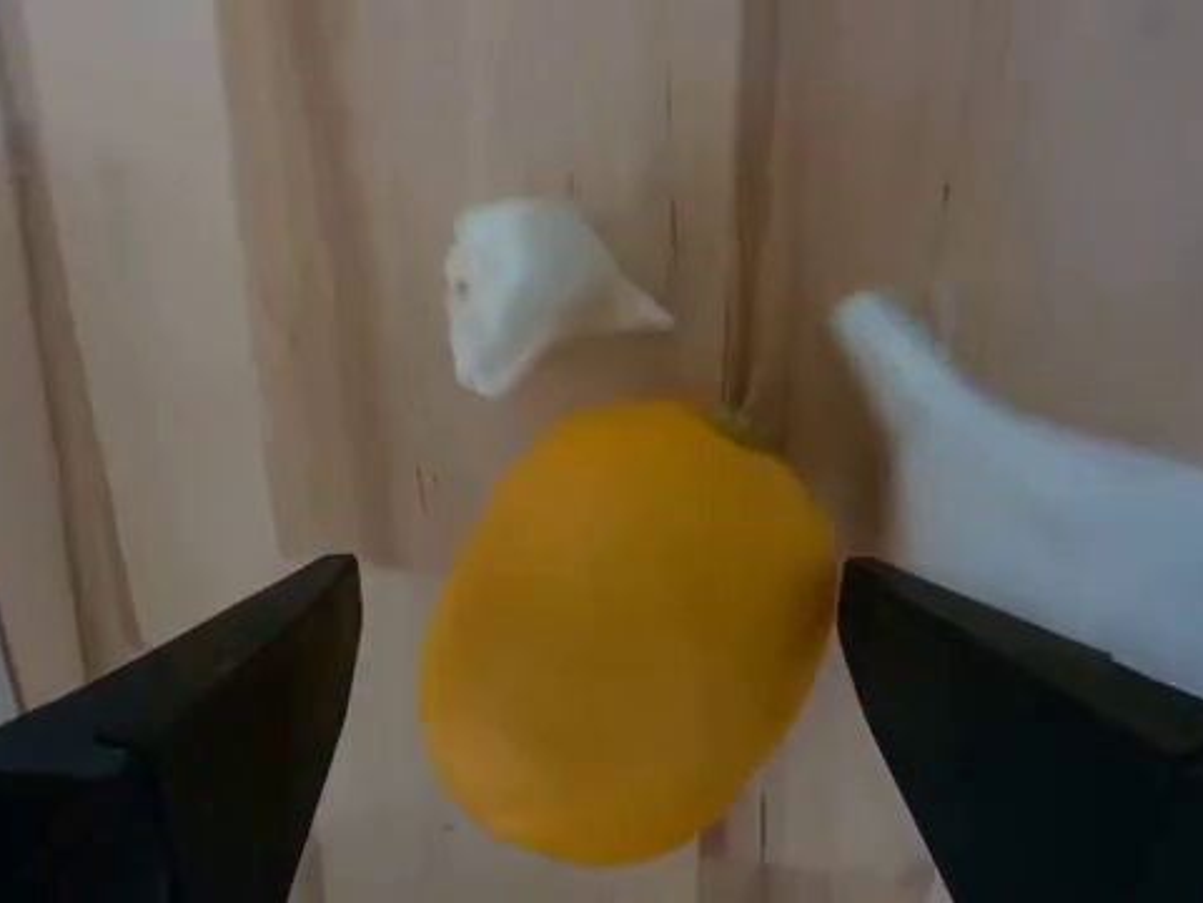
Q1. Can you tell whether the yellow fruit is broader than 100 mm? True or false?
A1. false

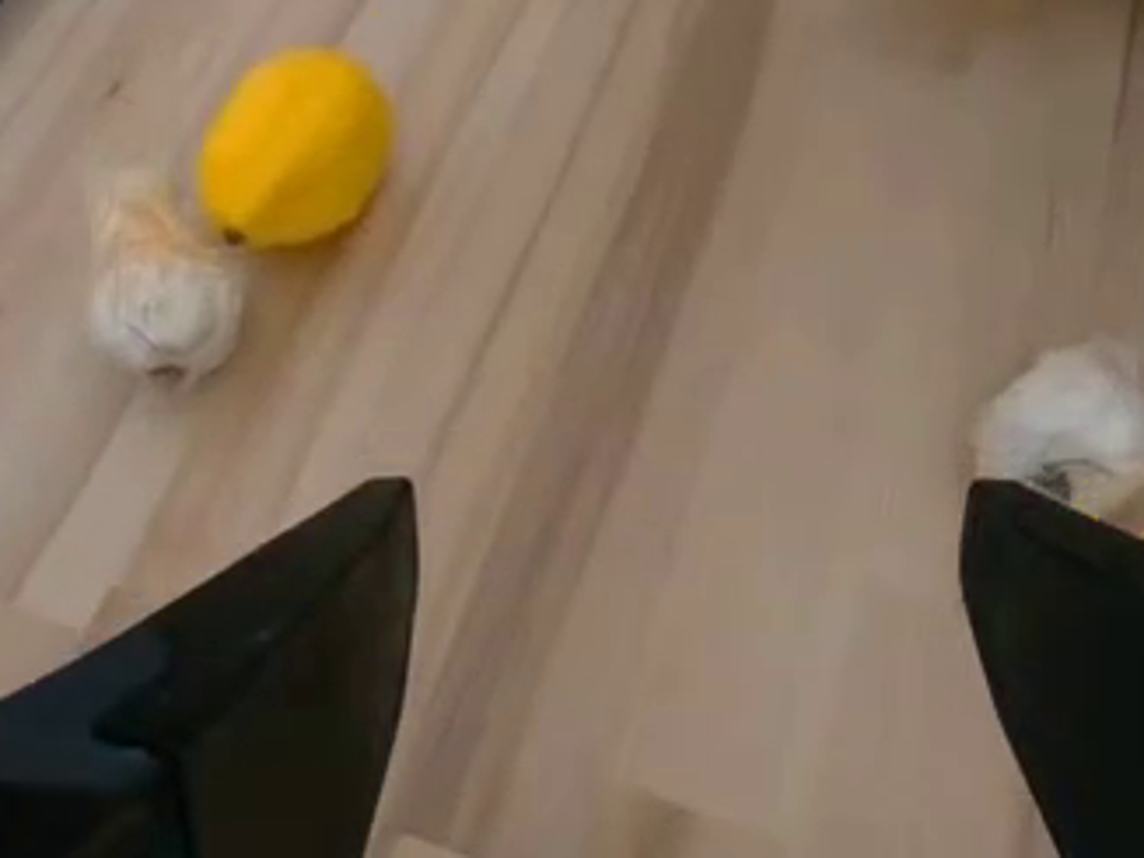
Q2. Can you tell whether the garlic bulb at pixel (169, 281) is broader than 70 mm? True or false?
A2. false

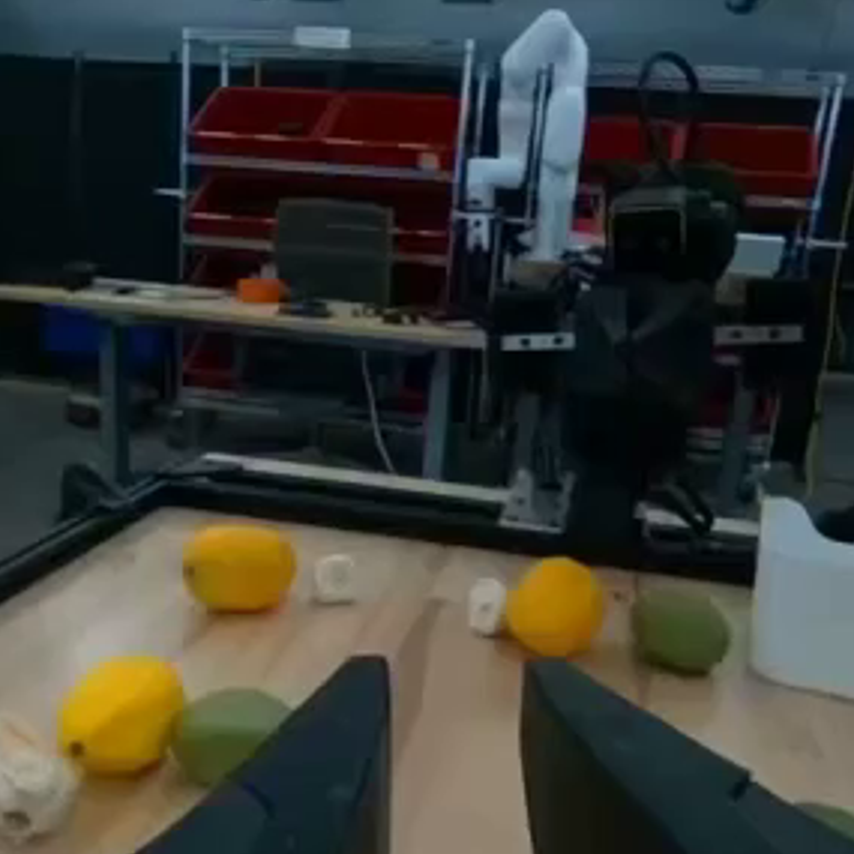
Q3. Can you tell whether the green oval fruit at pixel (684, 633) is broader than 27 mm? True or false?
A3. true

